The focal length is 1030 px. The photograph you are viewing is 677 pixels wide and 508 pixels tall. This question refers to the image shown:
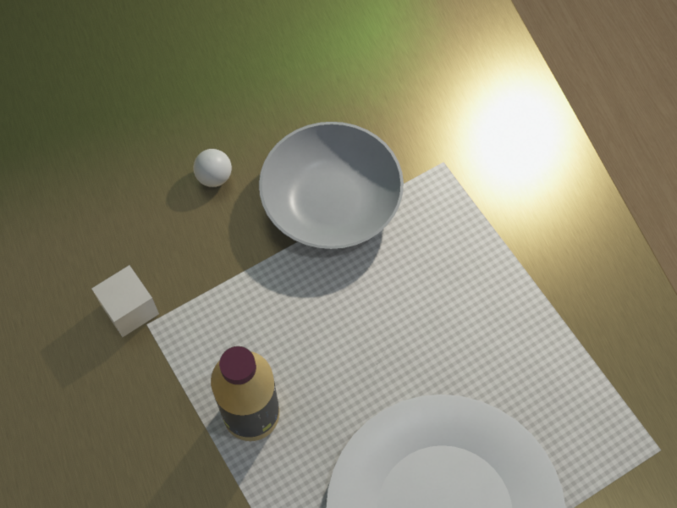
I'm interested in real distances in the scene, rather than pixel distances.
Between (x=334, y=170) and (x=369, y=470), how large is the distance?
32.5cm

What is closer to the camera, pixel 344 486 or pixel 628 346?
pixel 344 486

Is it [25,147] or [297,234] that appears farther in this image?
[25,147]

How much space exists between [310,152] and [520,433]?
0.367 meters

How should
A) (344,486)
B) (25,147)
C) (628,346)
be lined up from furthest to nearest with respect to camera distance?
(25,147), (628,346), (344,486)

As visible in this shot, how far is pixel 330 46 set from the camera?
1177 mm

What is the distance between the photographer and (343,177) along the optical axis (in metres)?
1.099

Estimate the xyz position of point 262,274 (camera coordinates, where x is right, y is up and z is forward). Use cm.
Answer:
(-7.8, -2.1, 105.6)

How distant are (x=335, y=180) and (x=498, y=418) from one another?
30.6 centimetres

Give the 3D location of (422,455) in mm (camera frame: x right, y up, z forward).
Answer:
(80, -190, 973)

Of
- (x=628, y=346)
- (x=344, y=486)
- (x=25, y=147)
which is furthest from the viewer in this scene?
(x=25, y=147)

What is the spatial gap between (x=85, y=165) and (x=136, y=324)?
200 mm

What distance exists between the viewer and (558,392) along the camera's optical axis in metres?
1.003

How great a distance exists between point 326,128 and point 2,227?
0.356 metres

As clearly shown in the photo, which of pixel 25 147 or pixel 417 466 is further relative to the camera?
pixel 25 147

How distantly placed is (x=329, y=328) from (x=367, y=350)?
4.4 cm

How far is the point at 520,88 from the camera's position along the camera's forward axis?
3.779 feet

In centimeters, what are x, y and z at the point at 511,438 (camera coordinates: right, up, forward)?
(16.3, -17.4, 97.1)

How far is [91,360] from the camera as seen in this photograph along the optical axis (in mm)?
1018

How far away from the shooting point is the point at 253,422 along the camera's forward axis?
92.8 centimetres

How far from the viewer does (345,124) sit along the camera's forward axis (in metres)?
1.089

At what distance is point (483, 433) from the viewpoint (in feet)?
3.200

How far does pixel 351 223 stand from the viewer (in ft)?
3.530
